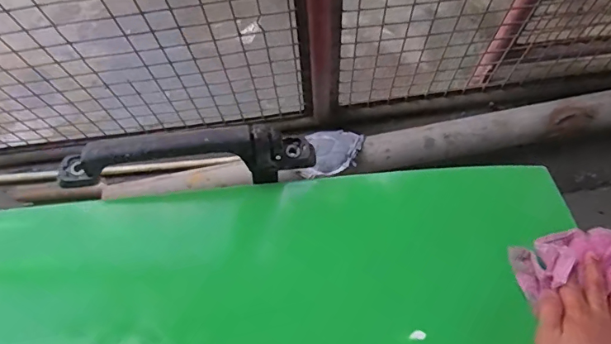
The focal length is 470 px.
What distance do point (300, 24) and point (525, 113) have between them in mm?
589

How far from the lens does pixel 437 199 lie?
23.97 inches

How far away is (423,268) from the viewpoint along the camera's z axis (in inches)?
23.64

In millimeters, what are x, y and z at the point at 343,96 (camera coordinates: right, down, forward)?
(92, -185, 1159)

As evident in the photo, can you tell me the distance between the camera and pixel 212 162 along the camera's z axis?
4.047ft

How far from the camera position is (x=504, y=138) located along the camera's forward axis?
1083 millimetres

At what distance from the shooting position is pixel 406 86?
1136mm

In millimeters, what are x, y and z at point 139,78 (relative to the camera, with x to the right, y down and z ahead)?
(-348, -196, 986)

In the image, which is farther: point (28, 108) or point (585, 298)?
point (28, 108)

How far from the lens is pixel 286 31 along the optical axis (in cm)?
90.9

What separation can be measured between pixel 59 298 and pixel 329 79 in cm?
88.9

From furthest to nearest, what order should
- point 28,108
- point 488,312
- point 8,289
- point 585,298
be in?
point 8,289 > point 28,108 > point 488,312 > point 585,298

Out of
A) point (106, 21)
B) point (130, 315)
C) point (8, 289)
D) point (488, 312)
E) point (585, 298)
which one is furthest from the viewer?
point (130, 315)

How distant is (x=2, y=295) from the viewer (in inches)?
45.96

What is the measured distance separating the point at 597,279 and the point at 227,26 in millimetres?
694

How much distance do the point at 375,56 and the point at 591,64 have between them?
22.50 inches

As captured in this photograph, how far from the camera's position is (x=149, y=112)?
1.083 metres

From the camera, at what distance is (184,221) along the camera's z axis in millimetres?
1255

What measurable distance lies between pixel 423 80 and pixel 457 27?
0.667ft

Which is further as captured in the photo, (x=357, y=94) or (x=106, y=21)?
(x=357, y=94)

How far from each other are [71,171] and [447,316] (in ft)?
1.532

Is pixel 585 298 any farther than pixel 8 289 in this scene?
No

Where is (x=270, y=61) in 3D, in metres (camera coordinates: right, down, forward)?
(-0.073, -0.230, 0.987)
